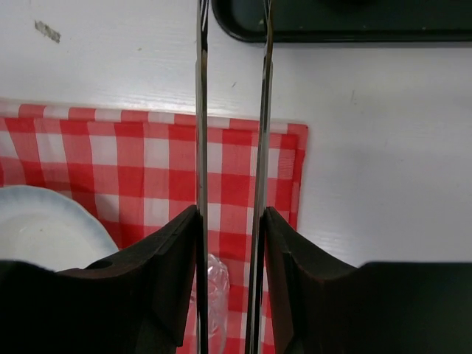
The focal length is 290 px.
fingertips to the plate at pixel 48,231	28.8 centimeters
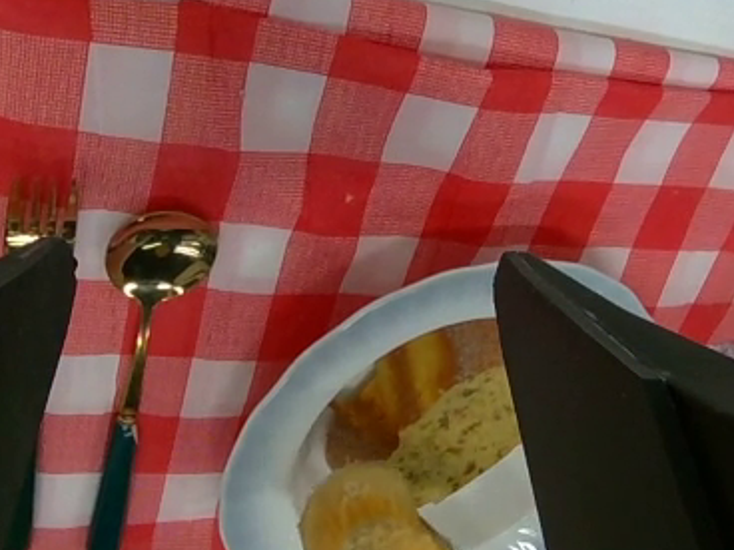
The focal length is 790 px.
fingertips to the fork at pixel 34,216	14.6 centimeters
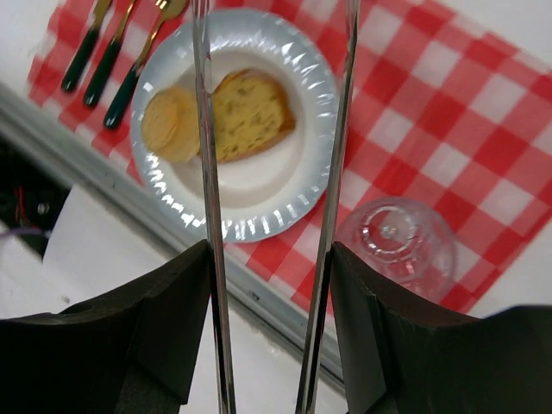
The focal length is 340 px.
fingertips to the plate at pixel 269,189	17.9 centimeters
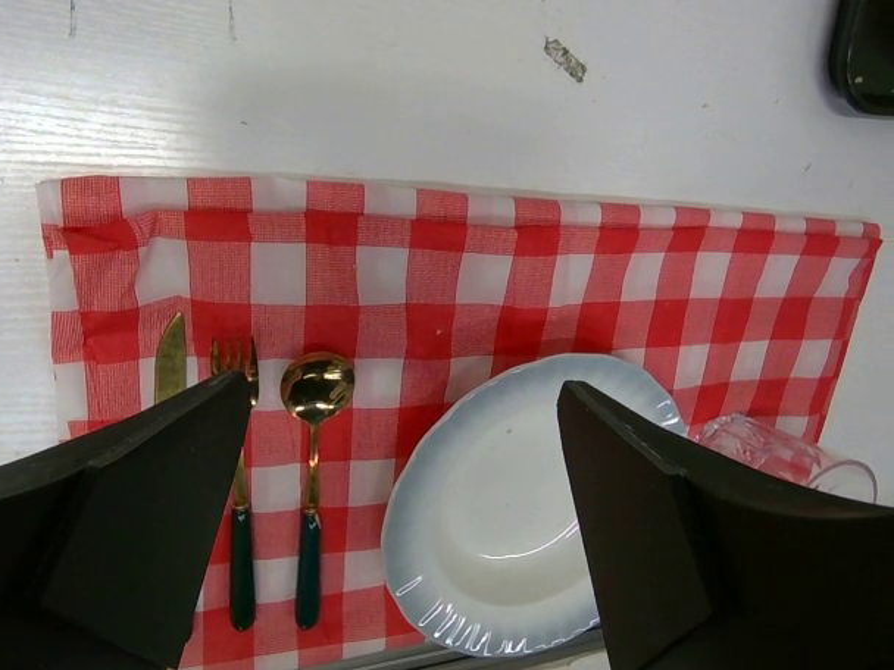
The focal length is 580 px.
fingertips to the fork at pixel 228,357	17.2 centimeters
